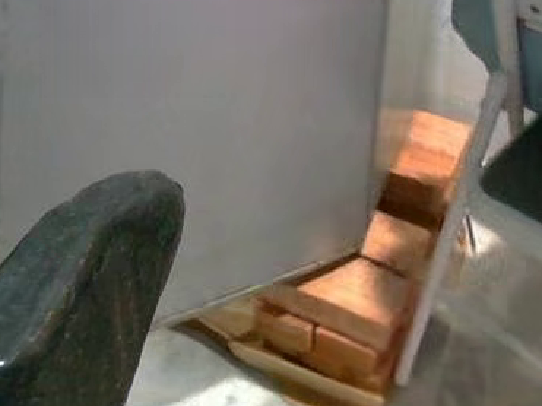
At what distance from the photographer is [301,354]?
88.0cm

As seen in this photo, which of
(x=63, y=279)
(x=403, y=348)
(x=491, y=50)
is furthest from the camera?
(x=403, y=348)

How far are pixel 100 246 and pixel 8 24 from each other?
1.397 feet

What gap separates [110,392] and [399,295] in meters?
0.756

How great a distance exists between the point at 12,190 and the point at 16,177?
14mm

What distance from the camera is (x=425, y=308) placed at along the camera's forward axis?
0.813 metres

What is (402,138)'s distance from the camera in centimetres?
94.0

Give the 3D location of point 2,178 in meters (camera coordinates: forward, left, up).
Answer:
(0.514, 0.225, 0.021)

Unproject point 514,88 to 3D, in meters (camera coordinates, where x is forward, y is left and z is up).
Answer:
(0.629, -0.272, 0.128)

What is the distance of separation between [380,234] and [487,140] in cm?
25.8

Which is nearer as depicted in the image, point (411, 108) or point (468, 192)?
point (468, 192)

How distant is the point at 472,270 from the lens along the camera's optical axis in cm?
101.4

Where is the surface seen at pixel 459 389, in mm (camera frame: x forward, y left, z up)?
(884, -284, -279)

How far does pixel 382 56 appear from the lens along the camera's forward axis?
627 millimetres

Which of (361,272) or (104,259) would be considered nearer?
(104,259)

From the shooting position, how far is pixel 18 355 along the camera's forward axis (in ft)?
0.198

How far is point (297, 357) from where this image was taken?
886 mm

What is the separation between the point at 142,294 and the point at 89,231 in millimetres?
18

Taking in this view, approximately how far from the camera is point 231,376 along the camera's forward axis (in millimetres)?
931

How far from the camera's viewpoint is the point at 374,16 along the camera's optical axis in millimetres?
586

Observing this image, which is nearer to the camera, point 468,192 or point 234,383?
point 468,192

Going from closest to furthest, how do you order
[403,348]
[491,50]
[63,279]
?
[63,279] → [491,50] → [403,348]

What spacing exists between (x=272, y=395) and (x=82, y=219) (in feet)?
2.866
